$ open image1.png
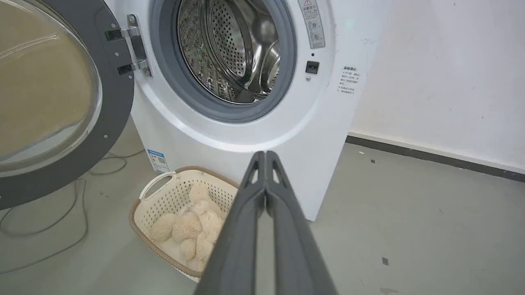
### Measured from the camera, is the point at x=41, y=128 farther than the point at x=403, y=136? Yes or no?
No

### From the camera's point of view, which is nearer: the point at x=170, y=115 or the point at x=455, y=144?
The point at x=170, y=115

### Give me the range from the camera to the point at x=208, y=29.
767 mm

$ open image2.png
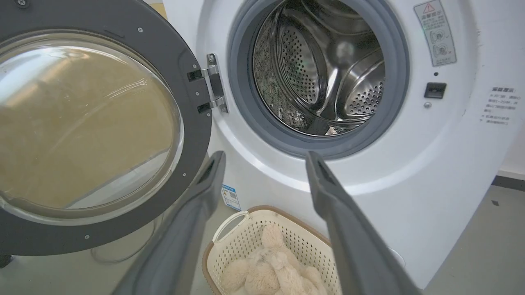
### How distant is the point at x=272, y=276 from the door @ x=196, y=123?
384 mm

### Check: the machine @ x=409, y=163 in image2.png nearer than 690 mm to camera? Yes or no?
Yes

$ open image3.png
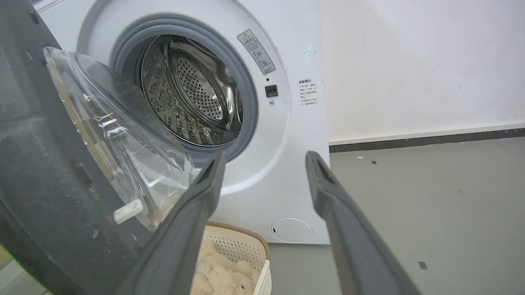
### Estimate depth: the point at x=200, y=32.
354 mm

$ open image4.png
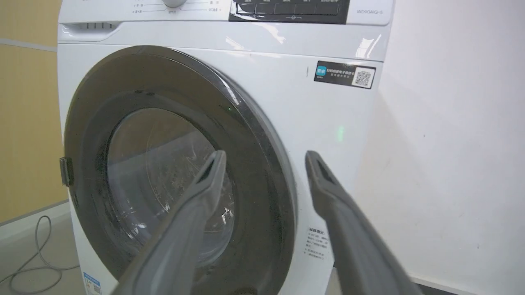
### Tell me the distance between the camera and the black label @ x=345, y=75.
232 mm

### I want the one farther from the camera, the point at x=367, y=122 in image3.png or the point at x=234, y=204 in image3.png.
The point at x=367, y=122 in image3.png

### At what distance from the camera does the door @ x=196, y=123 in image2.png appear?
457 mm

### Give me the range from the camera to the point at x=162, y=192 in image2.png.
444 mm

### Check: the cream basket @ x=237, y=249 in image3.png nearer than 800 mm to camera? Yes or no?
Yes

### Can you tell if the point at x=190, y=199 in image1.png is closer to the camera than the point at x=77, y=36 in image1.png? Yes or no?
No

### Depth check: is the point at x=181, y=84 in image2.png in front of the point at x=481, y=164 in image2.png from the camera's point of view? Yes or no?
No

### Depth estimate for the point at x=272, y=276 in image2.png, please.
444 mm

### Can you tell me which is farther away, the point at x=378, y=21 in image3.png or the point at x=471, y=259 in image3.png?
The point at x=378, y=21 in image3.png

